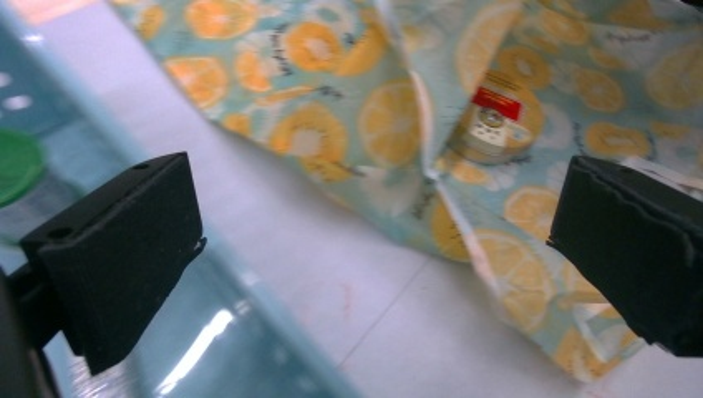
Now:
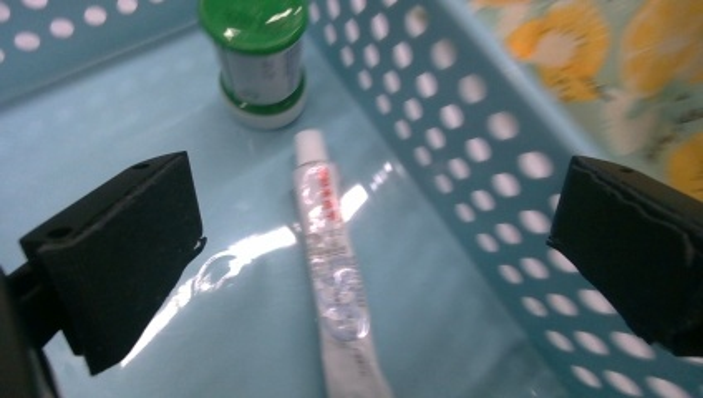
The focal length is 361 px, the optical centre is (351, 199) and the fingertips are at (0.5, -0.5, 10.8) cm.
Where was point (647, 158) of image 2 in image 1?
[415, 215]
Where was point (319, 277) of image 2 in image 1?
out of view
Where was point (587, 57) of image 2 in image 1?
[332, 145]
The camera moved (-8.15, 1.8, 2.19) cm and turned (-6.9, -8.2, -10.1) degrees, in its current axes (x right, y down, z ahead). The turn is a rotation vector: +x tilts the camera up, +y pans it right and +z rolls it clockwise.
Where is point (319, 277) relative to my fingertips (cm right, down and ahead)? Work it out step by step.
In image 1: out of view, so can't triangulate
Depth by eye ≈ 13.8 cm
Right of the camera = (x − centre x) × depth ÷ focal length = (319 − 351) × 13.8 ÷ 361 = -1.2 cm
Down from the camera = (y − centre y) × depth ÷ focal length = (277 − 199) × 13.8 ÷ 361 = 3.0 cm
Offset = (right, down, depth) − fingertips = (-1.2, 3.0, 13.8) − (0.5, -0.5, 10.8) = (-1.7, 3.5, 3.0) cm
Between the fingers? no
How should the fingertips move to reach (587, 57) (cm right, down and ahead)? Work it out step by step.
In image 1: (332, 145)
Lens distortion: small
Without the rotation = (332, 145) rotated by (6.9, 8.2, 10.1) degrees = (398, 101)
Parallax in x = 398 − 587 = -189 px
Pixels from centre = 398 − 351 = 47 px
Depth = (focal length × move right − pixels from centre × move ahead) ÷ parallax = (361 × (-8.15) − 47 × 2.19) ÷ (-189) = (-2942.15 − 102.93) ÷ (-189) = -3045.08 ÷ (-189) = 16.1 cm
Right of the camera ≈ 10.7 cm
Down from the camera ≈ -6.4 cm
Offset = (right, down, depth) − fingertips = (10.7, -6.4, 16.1) − (0.5, -0.5, 10.8) = (10.2, -5.9, 5.3) cm
Between the fingers? no
